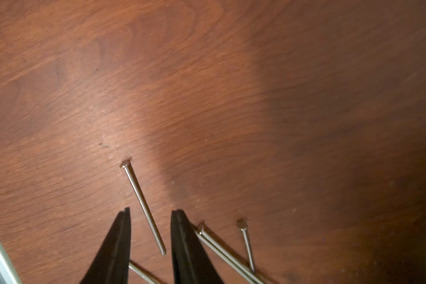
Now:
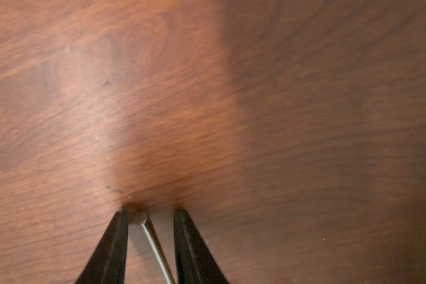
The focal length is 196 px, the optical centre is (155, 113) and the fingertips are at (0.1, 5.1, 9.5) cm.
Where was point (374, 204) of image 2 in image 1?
[284, 144]
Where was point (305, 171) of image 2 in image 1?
[232, 121]
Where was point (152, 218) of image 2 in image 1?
[133, 165]
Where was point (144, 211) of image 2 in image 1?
[127, 160]
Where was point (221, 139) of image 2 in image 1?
[173, 103]
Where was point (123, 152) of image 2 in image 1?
[110, 117]
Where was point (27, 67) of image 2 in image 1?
[46, 62]
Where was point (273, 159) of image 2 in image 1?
[210, 115]
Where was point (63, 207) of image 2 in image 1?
[69, 162]
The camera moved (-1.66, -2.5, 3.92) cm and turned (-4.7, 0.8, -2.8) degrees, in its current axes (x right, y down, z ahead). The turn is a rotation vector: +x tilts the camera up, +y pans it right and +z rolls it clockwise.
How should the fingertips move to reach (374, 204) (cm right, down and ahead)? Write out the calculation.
Match in image 1: (284, 144)
Lens distortion: small
With the camera's turn undone = (284, 144) rotated by (4.7, -0.8, 2.8) degrees = (278, 134)
Disparity in x = 278 - 374 = -96 px
Pixels from centre = 278 - 155 = 123 px
Depth = (focal length · move right - pixels from centre · move ahead) / disparity = (196 · (-1.66) - 123 · 3.92) / (-96) = (-325.36 - 482.16) / (-96) = -807.52 / (-96) = 8.4 cm
Right of the camera ≈ 9.5 cm
Down from the camera ≈ 3.7 cm
From the fingertips = (right, down, depth) - fingertips = (9.5, 3.7, 8.4) - (0.1, 5.1, 9.5) = (9.4, -1.4, -1.1) cm
Between the fingers? no
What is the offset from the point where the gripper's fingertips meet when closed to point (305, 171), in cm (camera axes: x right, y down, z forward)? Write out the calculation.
Match in image 1: (232, 121)
Lens distortion: small
With the camera's turn undone = (232, 121) rotated by (4.7, -0.8, 2.8) degrees = (229, 109)
Disparity in x = 229 - 305 = -76 px
Pixels from centre = 229 - 155 = 74 px
Depth = (focal length · move right - pixels from centre · move ahead) / disparity = (196 · (-1.66) - 74 · 3.92) / (-76) = (-325.36 - 290.08) / (-76) = -615.44 / (-76) = 8.1 cm
Right of the camera ≈ 6.2 cm
Down from the camera ≈ 2.2 cm
From the fingertips = (right, down, depth) - fingertips = (6.2, 2.2, 8.1) - (0.1, 5.1, 9.5) = (6.1, -2.9, -1.4) cm
Between the fingers? no
